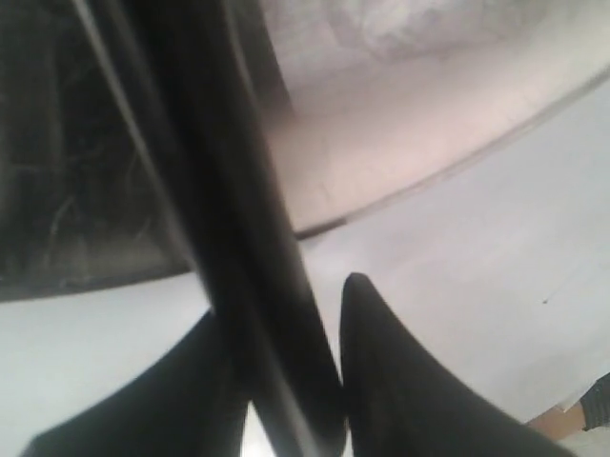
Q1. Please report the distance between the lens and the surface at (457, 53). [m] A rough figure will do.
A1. Depth: 0.12 m.

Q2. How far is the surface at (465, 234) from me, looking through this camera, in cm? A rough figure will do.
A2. Looks like 17 cm.

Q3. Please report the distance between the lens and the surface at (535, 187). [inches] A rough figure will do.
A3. The surface at (535, 187) sits about 7 in away.

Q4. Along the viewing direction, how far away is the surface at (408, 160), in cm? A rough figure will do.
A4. The surface at (408, 160) sits about 13 cm away.

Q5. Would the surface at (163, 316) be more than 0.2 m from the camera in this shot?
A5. No.

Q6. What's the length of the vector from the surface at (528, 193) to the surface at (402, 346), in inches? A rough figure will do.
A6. Roughly 4 in.

